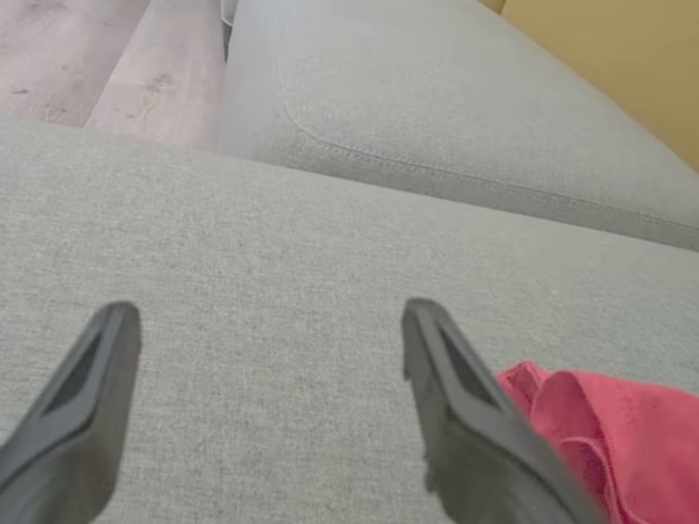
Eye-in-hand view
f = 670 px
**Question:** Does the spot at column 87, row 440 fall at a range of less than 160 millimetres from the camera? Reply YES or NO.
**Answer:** YES

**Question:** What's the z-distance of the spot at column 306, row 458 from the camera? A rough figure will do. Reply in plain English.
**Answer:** It's roughly 230 millimetres from the lens.

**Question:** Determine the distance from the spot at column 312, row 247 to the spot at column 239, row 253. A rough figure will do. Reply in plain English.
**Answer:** 42 millimetres

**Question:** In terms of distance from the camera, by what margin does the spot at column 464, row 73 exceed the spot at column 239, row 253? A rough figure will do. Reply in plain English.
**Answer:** Close to 489 millimetres.

